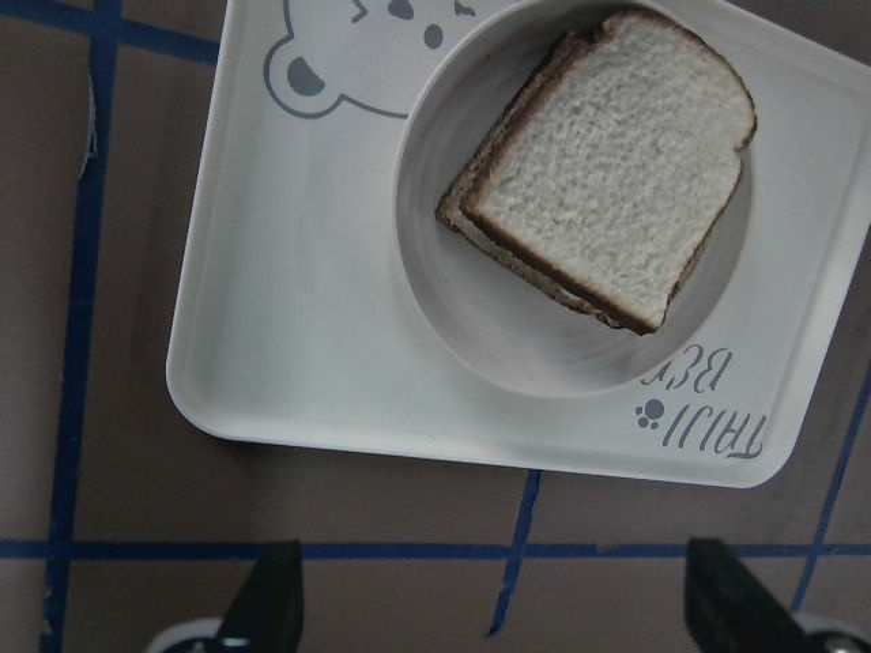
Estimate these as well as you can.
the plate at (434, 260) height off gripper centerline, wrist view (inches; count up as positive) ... 2.9
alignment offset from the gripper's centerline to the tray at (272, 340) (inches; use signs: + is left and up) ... [3.7, 1.4]
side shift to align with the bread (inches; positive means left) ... -2.5
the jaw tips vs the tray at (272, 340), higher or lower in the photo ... lower
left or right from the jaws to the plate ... left
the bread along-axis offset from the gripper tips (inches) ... 5.4
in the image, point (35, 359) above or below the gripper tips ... above
